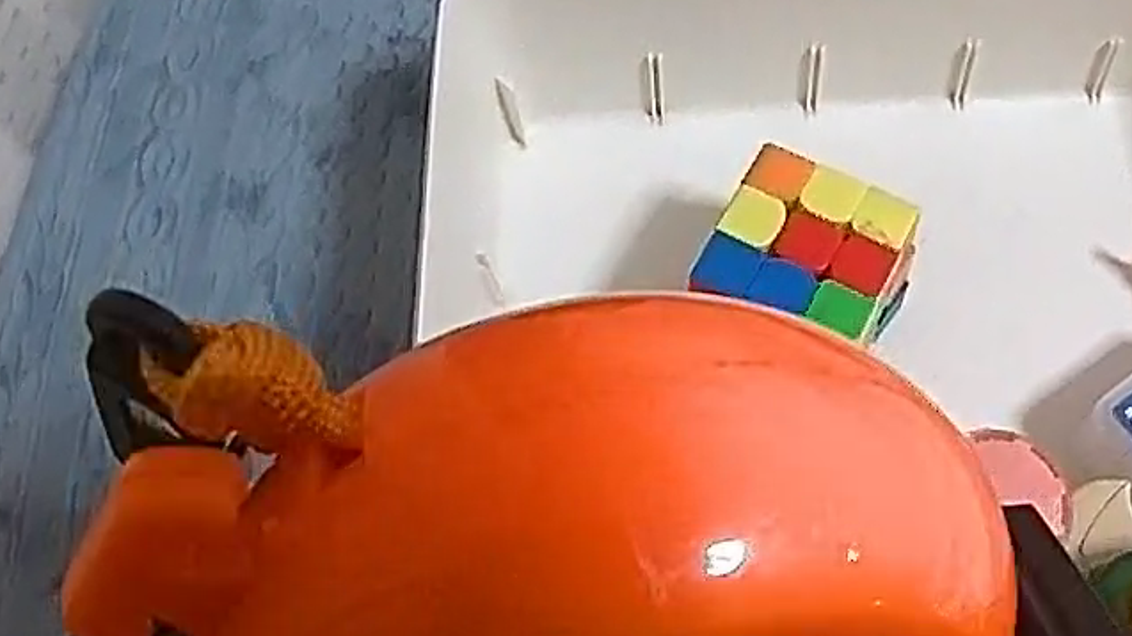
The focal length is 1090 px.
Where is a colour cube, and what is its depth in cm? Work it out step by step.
Pixel: (814, 244)
Edges: (722, 212), (905, 285)
Apparent size = sqrt((905 - 722)^2 + (285 - 212)^2) = 197 px
True size: about 5.9 cm
Depth = focal length * true size / apparent size = 1090 * 5.9 / 197 = 32.6 cm
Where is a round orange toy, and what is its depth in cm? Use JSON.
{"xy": [606, 613], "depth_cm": 7.5}
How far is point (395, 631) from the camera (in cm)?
7.6
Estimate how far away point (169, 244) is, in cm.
39.7
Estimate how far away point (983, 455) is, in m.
0.291
